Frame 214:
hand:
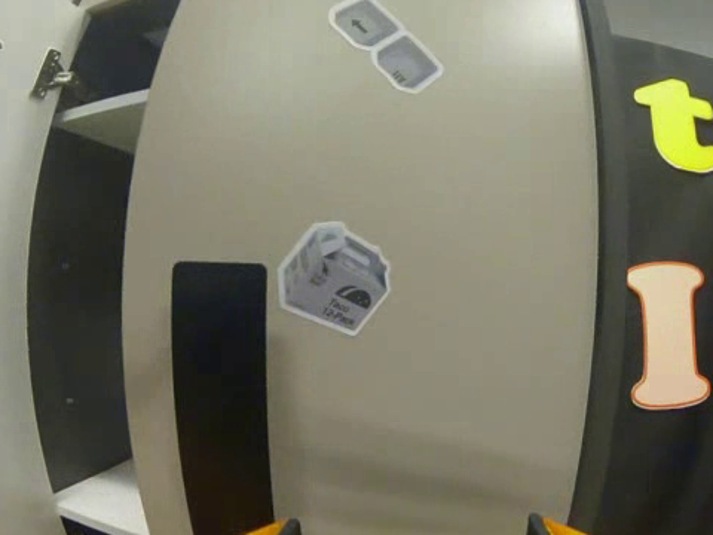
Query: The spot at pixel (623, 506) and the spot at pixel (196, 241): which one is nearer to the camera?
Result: The spot at pixel (196, 241)
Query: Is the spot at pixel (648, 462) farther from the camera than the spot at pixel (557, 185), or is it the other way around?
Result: The spot at pixel (648, 462)
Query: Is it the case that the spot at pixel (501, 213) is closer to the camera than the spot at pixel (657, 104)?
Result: Yes
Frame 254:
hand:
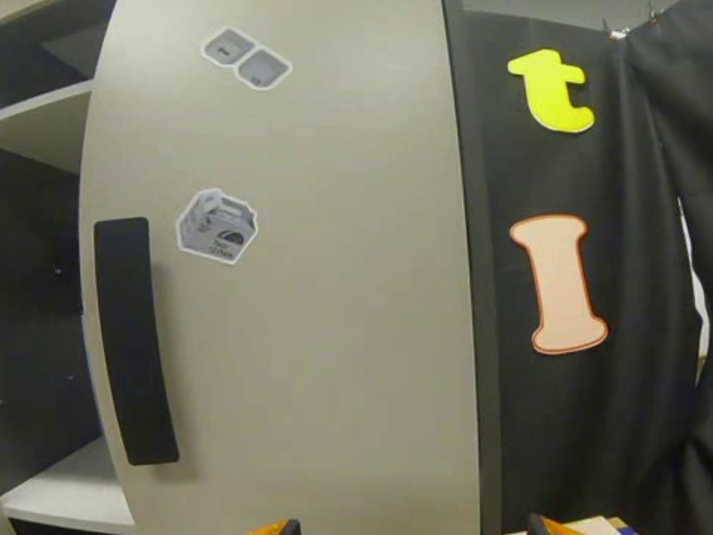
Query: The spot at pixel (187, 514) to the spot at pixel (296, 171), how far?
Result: 27.0 cm
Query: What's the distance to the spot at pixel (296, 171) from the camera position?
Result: 30.3 cm
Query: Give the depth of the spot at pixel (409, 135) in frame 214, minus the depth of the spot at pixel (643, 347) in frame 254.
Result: -60.6 cm
